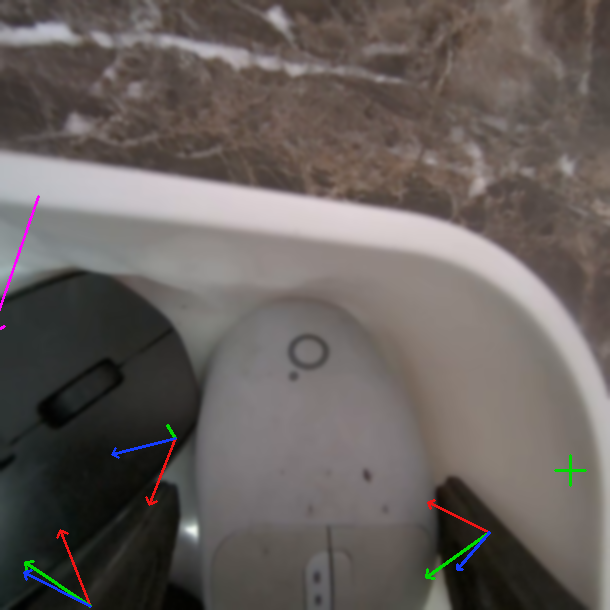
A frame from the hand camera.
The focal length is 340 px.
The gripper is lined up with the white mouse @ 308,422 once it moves 0 cm right and 3 cm up.
